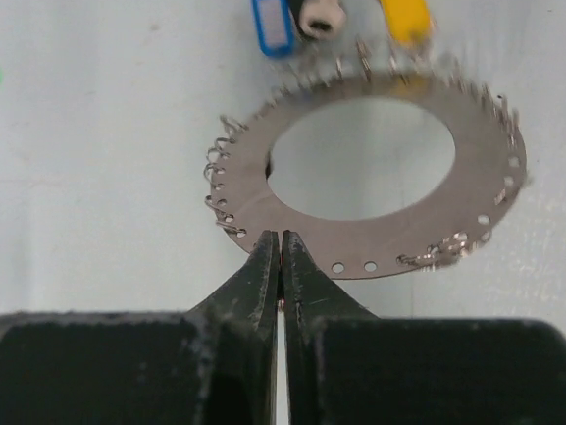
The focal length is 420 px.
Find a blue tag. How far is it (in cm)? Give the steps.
Location: (270, 7)
Opposite edges: (254, 21), (289, 13)
Size in pixels = √((289 − 254)² + (21 − 13)²) = 36 px
Actual size ≈ 2.2 cm
Depth = focal length × actual size ÷ size in pixels = 420 × 2.2 ÷ 36 = 25.7 cm
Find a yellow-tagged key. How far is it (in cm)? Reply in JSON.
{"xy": [409, 20], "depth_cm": 22.9}
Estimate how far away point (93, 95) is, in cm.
31.2
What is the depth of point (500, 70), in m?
0.225
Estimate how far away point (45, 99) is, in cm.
32.7
